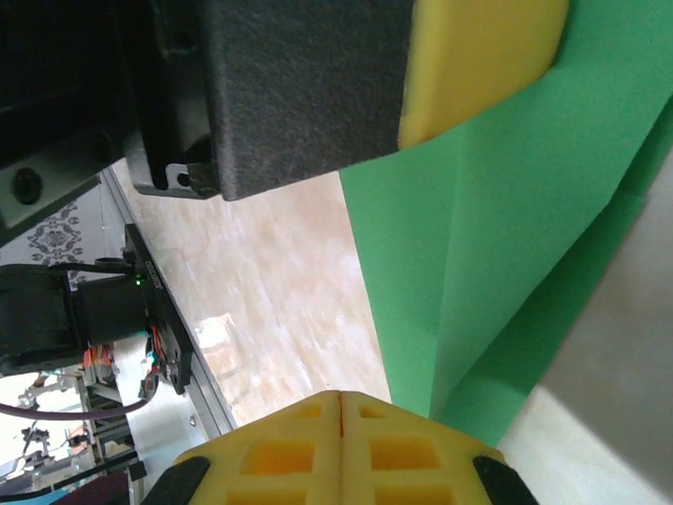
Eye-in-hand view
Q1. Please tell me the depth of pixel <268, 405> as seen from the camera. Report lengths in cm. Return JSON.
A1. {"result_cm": 23.2}

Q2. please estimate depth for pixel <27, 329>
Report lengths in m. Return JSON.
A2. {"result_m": 0.322}

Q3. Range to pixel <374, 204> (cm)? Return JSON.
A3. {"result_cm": 13.3}

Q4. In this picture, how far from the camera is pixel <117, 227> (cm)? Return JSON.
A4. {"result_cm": 54.4}

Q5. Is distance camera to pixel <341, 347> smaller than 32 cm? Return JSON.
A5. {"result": true}

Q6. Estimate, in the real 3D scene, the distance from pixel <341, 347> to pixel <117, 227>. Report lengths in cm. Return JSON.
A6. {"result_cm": 48.6}

